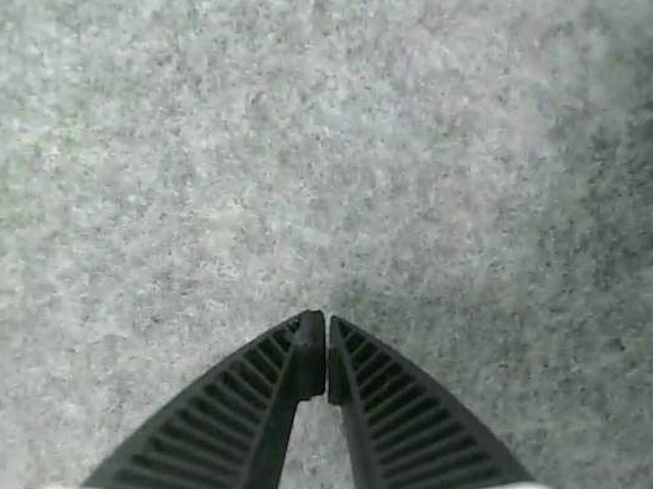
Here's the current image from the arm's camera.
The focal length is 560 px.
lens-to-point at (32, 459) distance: 14.1 centimetres
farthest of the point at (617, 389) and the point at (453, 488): the point at (617, 389)
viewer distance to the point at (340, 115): 14.2 centimetres
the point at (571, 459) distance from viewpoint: 13.1 centimetres
